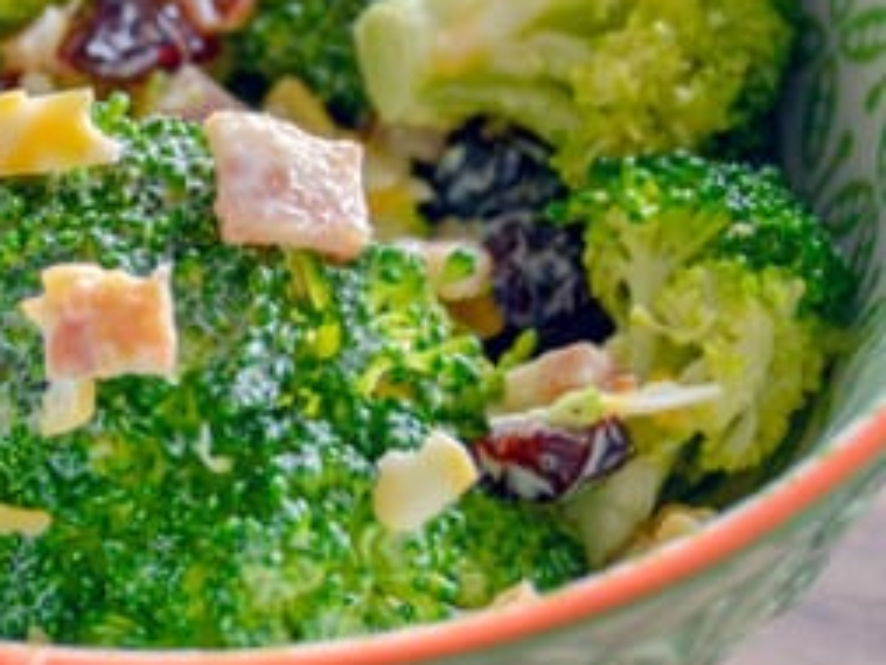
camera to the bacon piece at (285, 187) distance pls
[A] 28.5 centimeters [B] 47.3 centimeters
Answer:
[A]
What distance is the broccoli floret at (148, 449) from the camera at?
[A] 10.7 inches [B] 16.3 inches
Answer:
[A]
